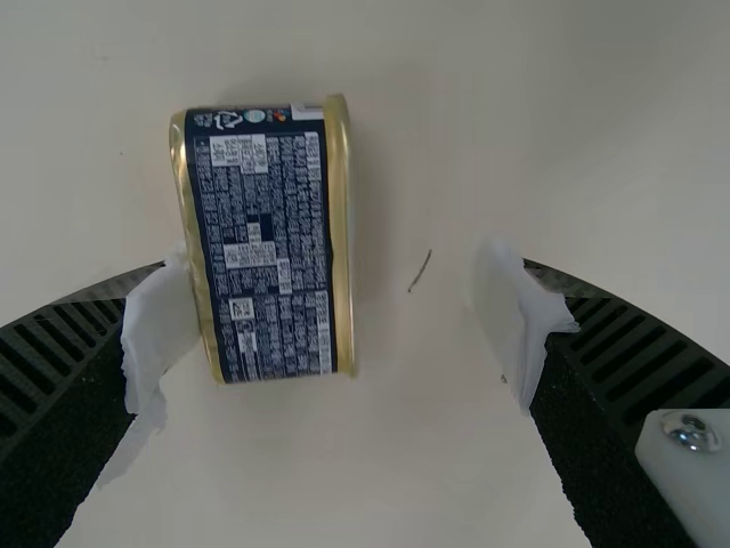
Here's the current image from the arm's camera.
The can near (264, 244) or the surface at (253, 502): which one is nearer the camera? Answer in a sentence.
The can near (264, 244) is the nearer one.

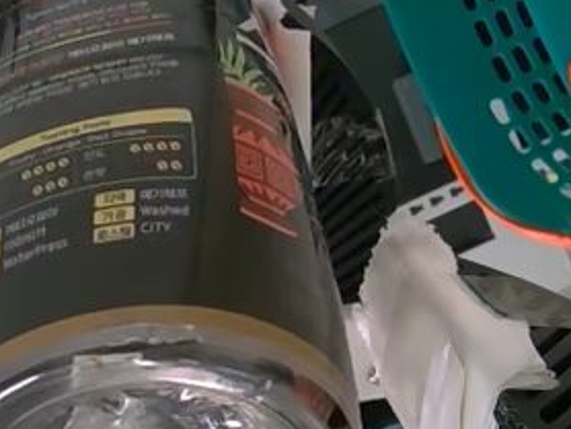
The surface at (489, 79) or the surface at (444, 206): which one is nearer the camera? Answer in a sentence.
The surface at (489, 79) is the nearer one.

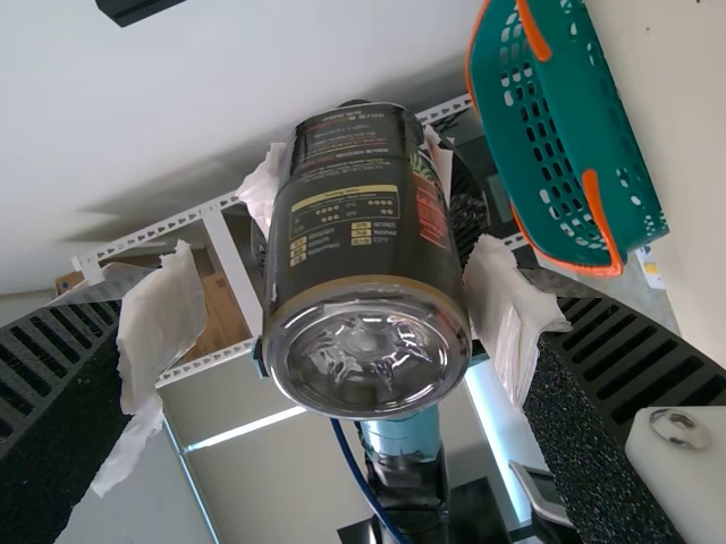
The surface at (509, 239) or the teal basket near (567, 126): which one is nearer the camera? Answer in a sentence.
The teal basket near (567, 126) is the nearer one.

